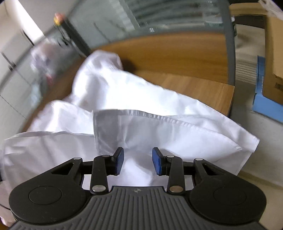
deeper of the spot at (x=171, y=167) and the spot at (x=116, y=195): The spot at (x=171, y=167).
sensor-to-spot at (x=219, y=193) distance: 0.05 m.
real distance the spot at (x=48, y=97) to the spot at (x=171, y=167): 0.57 m.
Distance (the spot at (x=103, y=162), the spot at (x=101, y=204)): 0.04 m.
